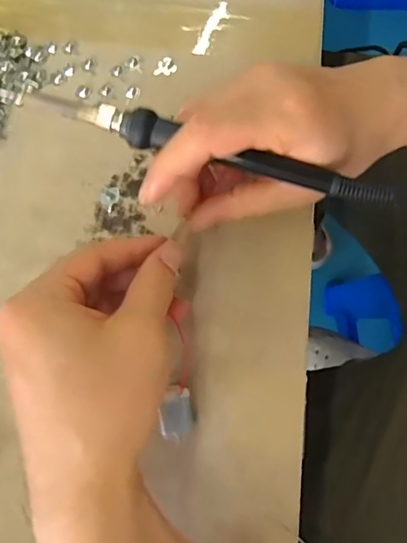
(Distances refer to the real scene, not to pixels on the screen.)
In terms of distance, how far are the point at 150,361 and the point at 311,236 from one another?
13.6 centimetres

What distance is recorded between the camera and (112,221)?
1.081 ft

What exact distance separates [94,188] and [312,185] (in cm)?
16.0

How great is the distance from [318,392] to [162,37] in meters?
0.325

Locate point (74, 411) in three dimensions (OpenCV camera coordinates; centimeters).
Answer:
(-5.2, 5.6, 21.9)

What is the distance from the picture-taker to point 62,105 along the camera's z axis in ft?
0.833

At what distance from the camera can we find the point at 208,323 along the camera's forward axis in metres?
0.310

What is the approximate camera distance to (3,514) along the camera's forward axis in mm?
312

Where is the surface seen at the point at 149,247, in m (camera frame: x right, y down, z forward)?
(-0.030, -0.017, 0.288)

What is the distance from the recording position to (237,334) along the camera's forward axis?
1.011 feet

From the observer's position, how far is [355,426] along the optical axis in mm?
424

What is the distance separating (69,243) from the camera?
0.330 meters

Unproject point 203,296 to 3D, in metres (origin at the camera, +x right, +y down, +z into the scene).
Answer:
(0.002, 0.013, 0.311)

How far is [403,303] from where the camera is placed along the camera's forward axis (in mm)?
446

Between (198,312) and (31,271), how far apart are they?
0.112 meters

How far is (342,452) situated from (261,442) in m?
0.152

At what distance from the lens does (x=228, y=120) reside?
0.228 m

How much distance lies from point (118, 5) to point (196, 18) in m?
0.060
